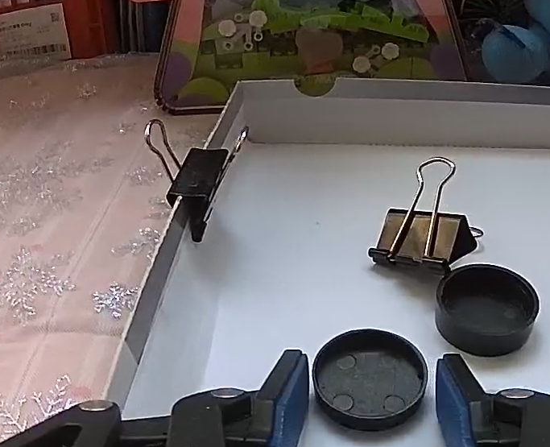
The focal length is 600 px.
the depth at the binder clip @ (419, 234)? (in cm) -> 20.8
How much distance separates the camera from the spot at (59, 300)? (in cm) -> 21.4
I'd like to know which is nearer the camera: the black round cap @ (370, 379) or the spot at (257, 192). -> black round cap @ (370, 379)
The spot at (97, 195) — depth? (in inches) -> 10.7
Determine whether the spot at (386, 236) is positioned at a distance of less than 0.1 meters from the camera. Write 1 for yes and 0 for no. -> 0
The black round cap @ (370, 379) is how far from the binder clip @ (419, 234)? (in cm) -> 6.2
